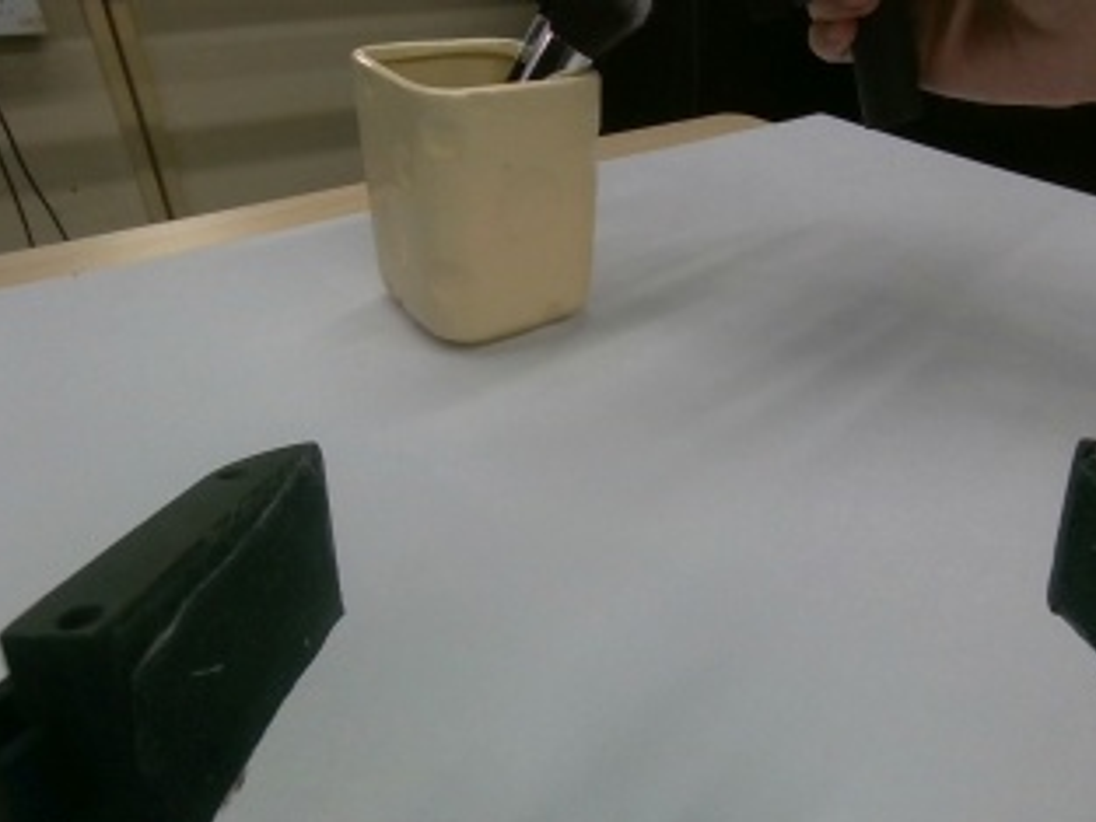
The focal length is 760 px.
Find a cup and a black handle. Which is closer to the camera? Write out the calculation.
Cup: at (477, 145), depth ≈ 27.8 cm
Black handle: at (887, 78), depth ≈ 31.3 cm
Compare the depths: 27.8 < 31.3
Closer: cup
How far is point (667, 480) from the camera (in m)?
0.272
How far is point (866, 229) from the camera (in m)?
0.479
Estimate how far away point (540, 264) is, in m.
0.326
